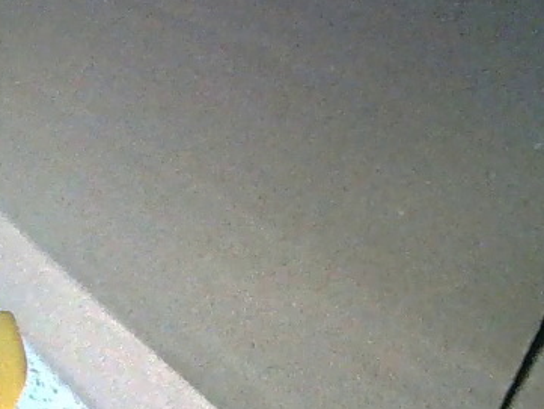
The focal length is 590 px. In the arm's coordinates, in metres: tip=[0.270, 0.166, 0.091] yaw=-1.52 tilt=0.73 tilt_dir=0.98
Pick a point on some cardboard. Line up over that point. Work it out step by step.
Cardboard: pixel (284, 47)
Spot straight below the gripper: (386, 297)
Gap right in the image ~ -0.026 m
Gap up in the image ~ 0.048 m
Image right, in the arm's axes = (cos(yaw), sin(yaw)) = (cos(-1.52), sin(-1.52)) = (0.051, -0.999)
Image up, in the arm's axes = (-sin(yaw), cos(yaw)) = (0.999, 0.051)
Move = gap right * image right + gap up * image up = -0.026 * (0.051, -0.999) + 0.048 * (0.999, 0.051) = (0.047, 0.028) m
New position = tip + move = (0.270, 0.166) + (0.047, 0.028) = (0.317, 0.194) m
Length of the move = sqrt(0.047**2 + 0.028**2) = 0.055 m
Lined up already (within 0.02 m)? 0.055 >= 0.02, so no
